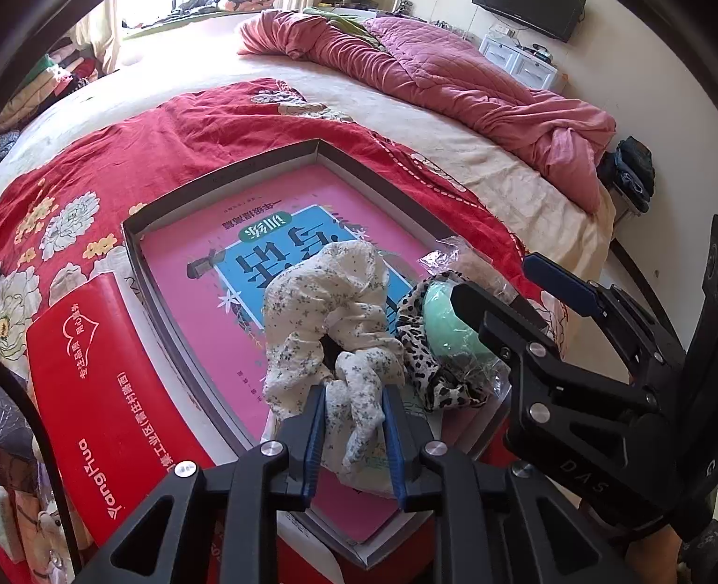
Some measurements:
- the white floral fabric scrunchie at (322,315) depth estimate: 126 millimeters
- the surface at (386,282) to the white floral fabric scrunchie at (322,315) straight line: 39 millimeters
- the surface at (126,433) to the surface at (202,251) dist: 170 millimeters
